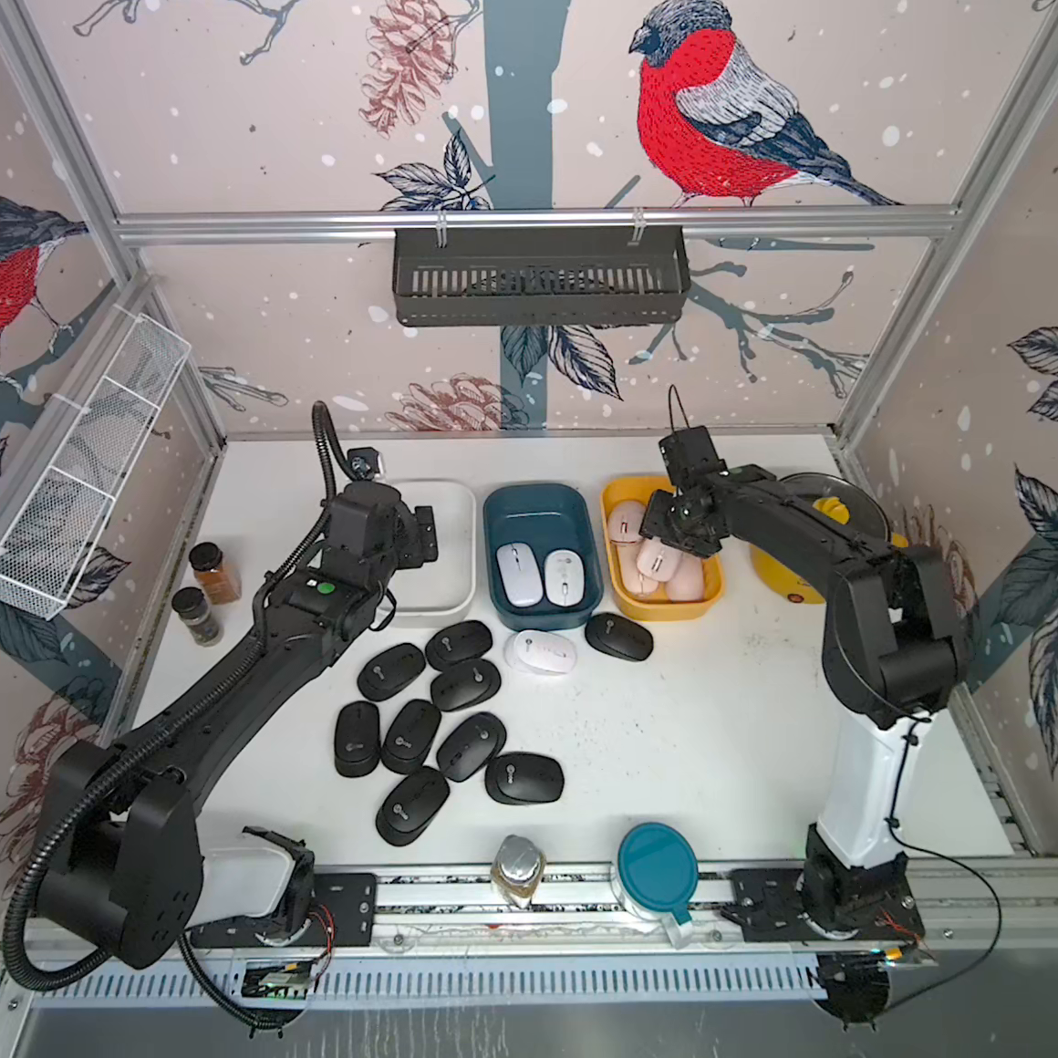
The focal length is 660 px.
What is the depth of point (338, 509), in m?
0.628
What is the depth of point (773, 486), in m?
0.707
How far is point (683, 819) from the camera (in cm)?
81.6
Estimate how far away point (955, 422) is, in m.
0.947
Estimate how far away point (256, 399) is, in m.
1.224
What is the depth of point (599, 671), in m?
0.939
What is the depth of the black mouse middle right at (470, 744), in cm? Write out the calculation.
Endpoints: (443, 772), (498, 717)
Real span ≈ 9.6 cm
Span in the image = sqrt((498 - 443)^2 + (772 - 717)^2) = 78 px
Distance from the camera = focal length * real span / span in the image = 660 * 9.6 / 78 = 81.2 cm
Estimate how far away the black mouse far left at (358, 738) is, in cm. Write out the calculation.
Endpoints: (358, 700), (358, 776)
Real span ≈ 9.5 cm
Span in the image = 776 - 700 = 76 px
Distance from the camera = focal length * real span / span in the image = 660 * 9.5 / 76 = 82.5 cm
